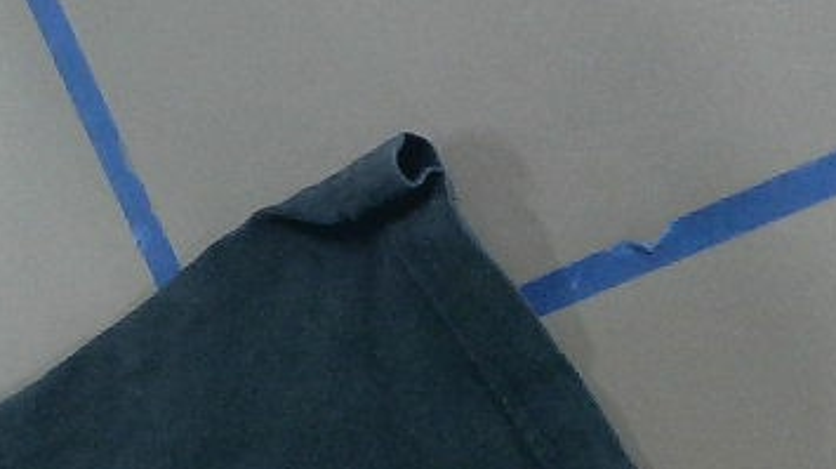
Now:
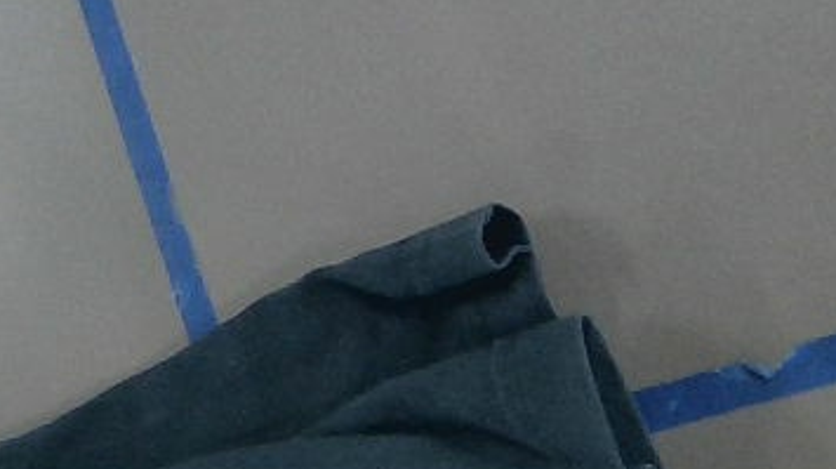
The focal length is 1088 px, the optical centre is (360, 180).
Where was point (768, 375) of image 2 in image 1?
[651, 249]
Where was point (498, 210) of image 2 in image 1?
[408, 138]
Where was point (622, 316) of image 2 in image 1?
[526, 214]
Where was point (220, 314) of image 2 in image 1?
[179, 254]
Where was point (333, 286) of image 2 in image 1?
[276, 223]
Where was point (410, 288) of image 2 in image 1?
[343, 209]
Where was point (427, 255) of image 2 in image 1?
[354, 179]
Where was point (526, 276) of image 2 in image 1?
[439, 191]
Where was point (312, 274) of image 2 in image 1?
[257, 215]
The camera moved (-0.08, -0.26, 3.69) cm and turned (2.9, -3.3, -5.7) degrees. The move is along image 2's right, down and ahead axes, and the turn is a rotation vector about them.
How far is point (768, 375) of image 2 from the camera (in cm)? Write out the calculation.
In image 1: (651, 249)
Lens distortion: small
Without the rotation = (651, 249) rotated by (-2.9, 3.3, 5.7) degrees = (710, 339)
Shift in x = 710 − 768 = -58 px
Pixels from centre = 710 − 360 = 350 px
Depth = (focal length × move right − pixels from centre × move ahead) / shift = (1088 × (-0.08) − 350 × 3.69) / (-58) = (-87.04 − 1291.5) / (-58) = -1378.54 / (-58) = 23.8 cm
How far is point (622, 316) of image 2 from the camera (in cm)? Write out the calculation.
In image 1: (526, 214)
Lens distortion: small
Without the rotation = (526, 214) rotated by (-2.9, 3.3, 5.7) degrees = (584, 290)
Shift in x = 584 − 622 = -38 px
Pixels from centre = 584 − 360 = 224 px
Depth = (focal length × move right − pixels from centre × move ahead) / shift = (1088 × (-0.08) − 224 × 3.69) / (-38) = (-87.04 − 826.56) / (-38) = -913.6 / (-38) = 24.0 cm
